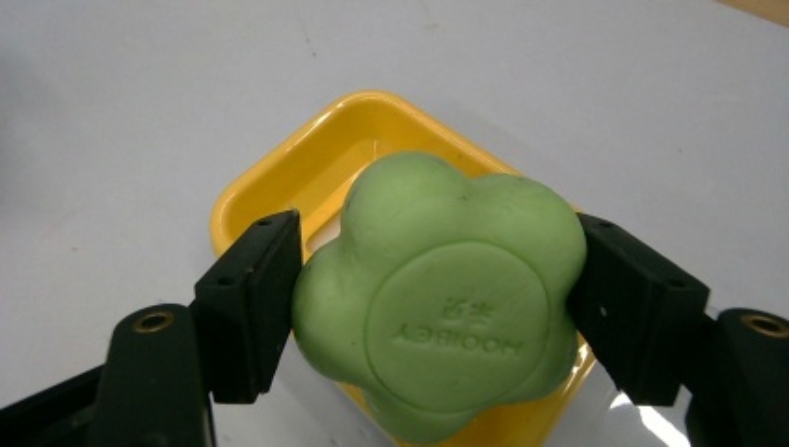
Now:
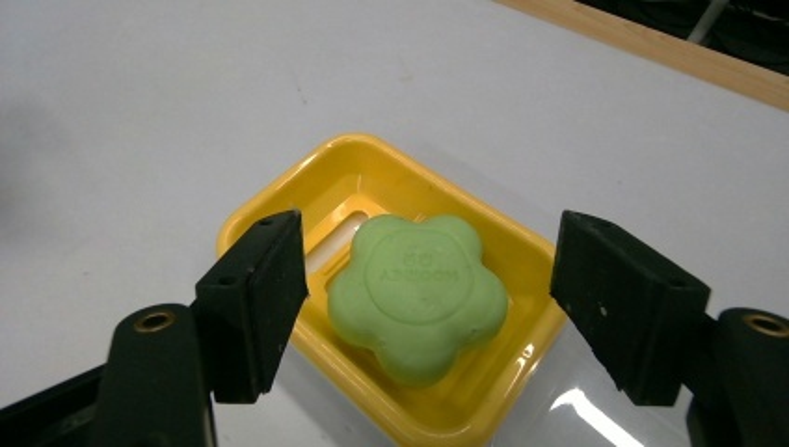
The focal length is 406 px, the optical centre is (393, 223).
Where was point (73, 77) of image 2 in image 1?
[58, 26]
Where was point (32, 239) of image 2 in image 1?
[16, 209]
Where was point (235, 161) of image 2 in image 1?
[236, 122]
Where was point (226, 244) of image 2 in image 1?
[221, 226]
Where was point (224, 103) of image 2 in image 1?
[224, 56]
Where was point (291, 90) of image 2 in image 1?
[298, 41]
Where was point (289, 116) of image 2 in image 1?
[296, 71]
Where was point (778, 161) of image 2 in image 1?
out of view
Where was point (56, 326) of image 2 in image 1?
[43, 307]
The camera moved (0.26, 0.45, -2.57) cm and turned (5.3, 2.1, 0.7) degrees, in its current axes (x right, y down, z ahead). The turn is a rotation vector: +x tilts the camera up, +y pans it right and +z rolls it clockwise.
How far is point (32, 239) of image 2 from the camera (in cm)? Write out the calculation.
Same point in image 1: (16, 209)
Lens distortion: small
With the camera's turn undone = (16, 209) rotated by (-5.3, -2.1, -0.7) degrees = (-13, 252)
Disparity in x = -13 - 32 = -45 px
Pixels from centre = -13 - 393 = -406 px
Depth = (focal length * move right - pixels from centre * move ahead) / disparity = (406 * 0.26 - (-406) * (-2.57)) / (-45) = (105.56 - 1043.42) / (-45) = -937.86 / (-45) = 20.8 cm
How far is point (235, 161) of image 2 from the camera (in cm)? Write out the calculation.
Same point in image 1: (236, 122)
Lens distortion: small
With the camera's turn undone = (236, 122) rotated by (-5.3, -2.1, -0.7) degrees = (221, 162)
Disparity in x = 221 - 235 = -14 px
Pixels from centre = 221 - 393 = -172 px
Depth = (focal length * move right - pixels from centre * move ahead) / disparity = (406 * 0.26 - (-172) * (-2.57)) / (-14) = (105.56 - 442.04) / (-14) = -336.48 / (-14) = 24.0 cm
